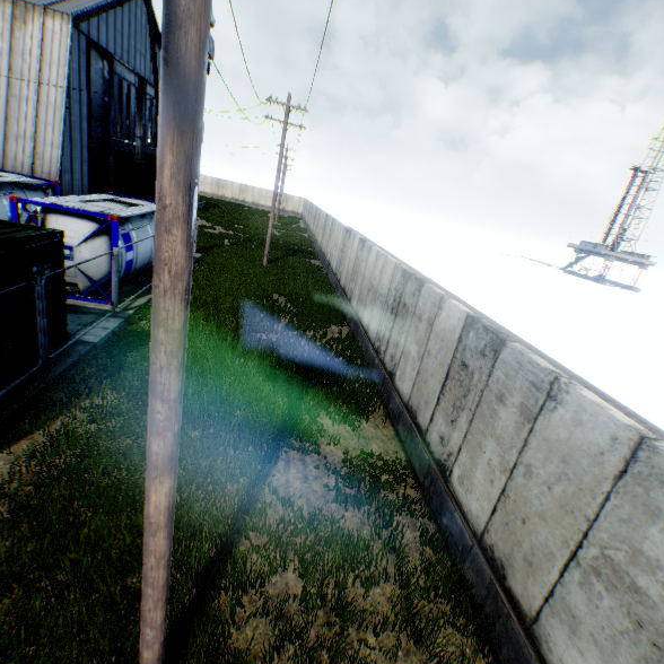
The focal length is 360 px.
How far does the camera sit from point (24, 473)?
6.01m

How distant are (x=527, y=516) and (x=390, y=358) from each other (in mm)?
6183

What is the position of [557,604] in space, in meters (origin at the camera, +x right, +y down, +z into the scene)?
(2.59, 3.12, 4.08)

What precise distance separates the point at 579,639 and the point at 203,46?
19.7 ft

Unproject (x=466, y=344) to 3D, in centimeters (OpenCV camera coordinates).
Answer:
(254, 24, 671)

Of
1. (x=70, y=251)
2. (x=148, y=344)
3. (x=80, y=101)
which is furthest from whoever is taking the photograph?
(x=80, y=101)

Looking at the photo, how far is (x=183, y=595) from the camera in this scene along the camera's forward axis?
4.67m

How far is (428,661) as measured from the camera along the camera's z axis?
186 inches

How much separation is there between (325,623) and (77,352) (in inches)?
340

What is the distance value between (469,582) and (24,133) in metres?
30.4

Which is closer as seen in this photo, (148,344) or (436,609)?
(436,609)

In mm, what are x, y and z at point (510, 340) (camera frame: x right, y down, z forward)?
(2872, 134, 5707)

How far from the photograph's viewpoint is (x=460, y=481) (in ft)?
20.6

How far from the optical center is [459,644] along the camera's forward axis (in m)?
4.97

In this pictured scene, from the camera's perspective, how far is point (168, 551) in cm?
299

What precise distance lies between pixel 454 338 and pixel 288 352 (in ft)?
18.8

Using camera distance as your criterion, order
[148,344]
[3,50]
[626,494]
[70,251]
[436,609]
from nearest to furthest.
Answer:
[626,494]
[436,609]
[148,344]
[70,251]
[3,50]

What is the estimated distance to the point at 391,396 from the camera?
32.6 ft

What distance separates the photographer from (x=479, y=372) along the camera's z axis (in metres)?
6.20

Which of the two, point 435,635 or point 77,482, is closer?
point 435,635

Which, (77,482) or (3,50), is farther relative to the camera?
(3,50)

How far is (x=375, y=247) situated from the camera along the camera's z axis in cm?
1408

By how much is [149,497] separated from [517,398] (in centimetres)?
476
